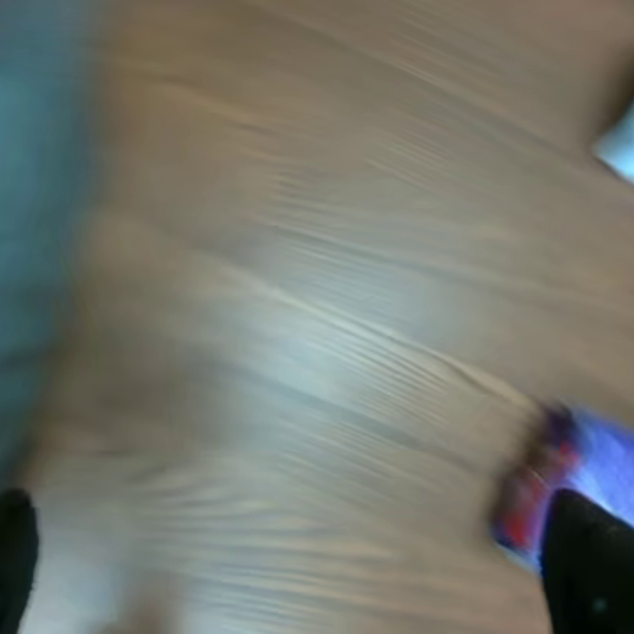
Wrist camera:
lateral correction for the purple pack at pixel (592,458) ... right
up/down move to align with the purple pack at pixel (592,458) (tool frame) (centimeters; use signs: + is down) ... 20.6
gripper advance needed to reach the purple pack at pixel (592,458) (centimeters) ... 26.3
